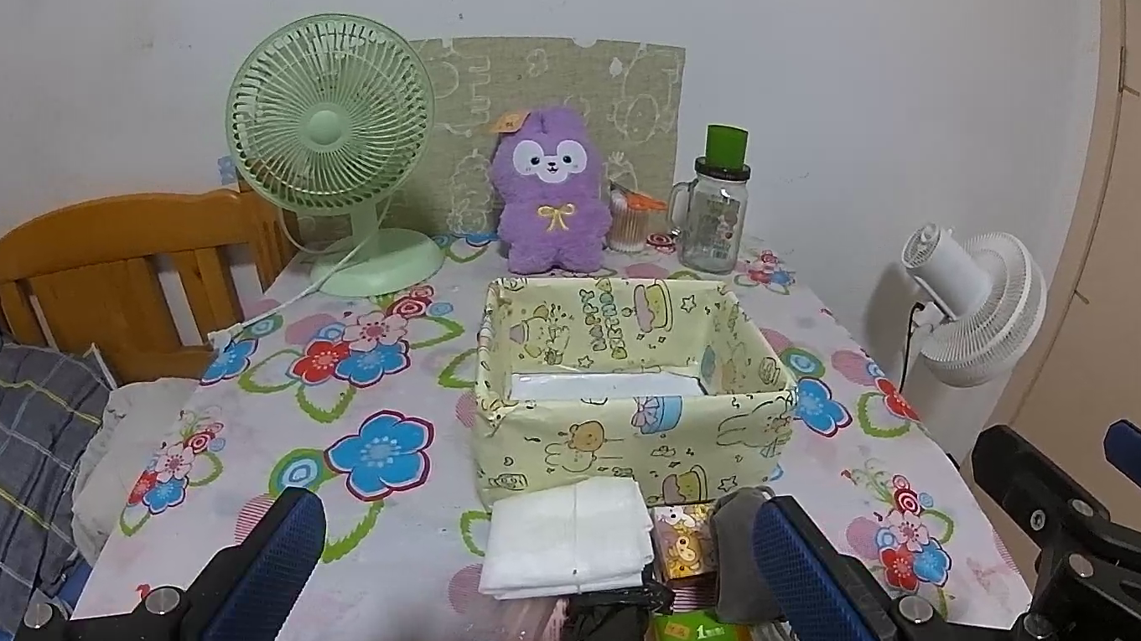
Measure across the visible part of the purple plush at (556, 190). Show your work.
Actual span ≈ 12.2 cm
Edge pixels: (503, 198), (601, 185)
Apparent span = √((601 − 503)² + (198 − 185)²) = 99 px
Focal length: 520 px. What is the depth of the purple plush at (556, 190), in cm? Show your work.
Depth = focal length × actual span ÷ apparent span = 520 × 12.2 ÷ 99 = 64.1 cm
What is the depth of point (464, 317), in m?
0.542
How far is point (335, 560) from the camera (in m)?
0.294
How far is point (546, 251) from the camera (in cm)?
60.9
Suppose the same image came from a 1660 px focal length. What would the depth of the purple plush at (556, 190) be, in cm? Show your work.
Depth = focal length × actual span ÷ apparent span = 1660 × 12.2 ÷ 99 = 204.6 cm
